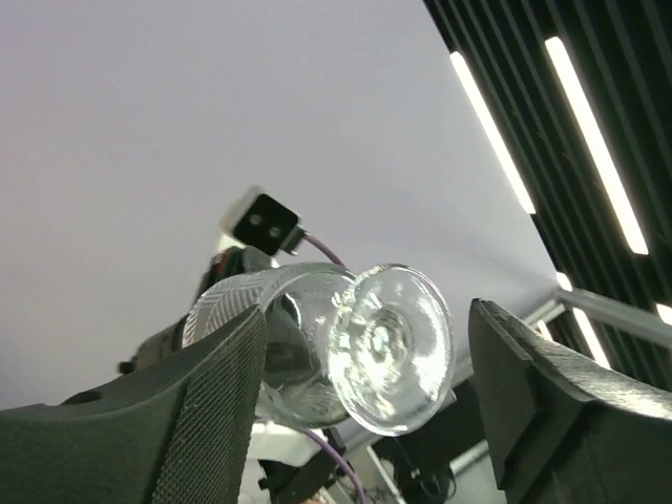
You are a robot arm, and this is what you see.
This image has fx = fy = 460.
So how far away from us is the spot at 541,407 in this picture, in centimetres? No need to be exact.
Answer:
8 centimetres.
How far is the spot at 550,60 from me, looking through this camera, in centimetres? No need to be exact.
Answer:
205 centimetres.
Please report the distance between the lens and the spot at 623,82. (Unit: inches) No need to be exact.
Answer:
71 inches.
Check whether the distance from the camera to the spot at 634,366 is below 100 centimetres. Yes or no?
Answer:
No.
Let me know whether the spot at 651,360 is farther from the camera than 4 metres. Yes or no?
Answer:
No.
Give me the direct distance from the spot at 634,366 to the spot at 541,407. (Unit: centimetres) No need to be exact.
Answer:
371 centimetres.
